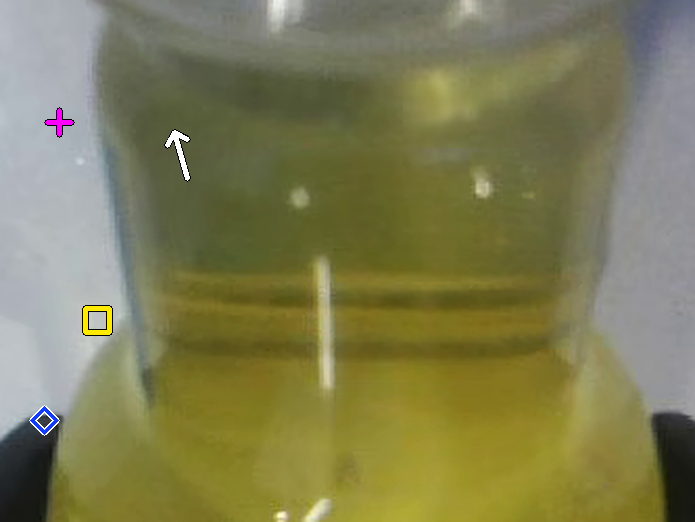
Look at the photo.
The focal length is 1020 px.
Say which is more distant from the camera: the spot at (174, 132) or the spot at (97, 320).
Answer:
The spot at (97, 320).
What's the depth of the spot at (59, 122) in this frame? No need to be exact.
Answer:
122 mm.
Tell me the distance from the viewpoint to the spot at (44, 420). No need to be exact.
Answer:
115 mm.
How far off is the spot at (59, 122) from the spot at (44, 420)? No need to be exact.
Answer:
35 mm.
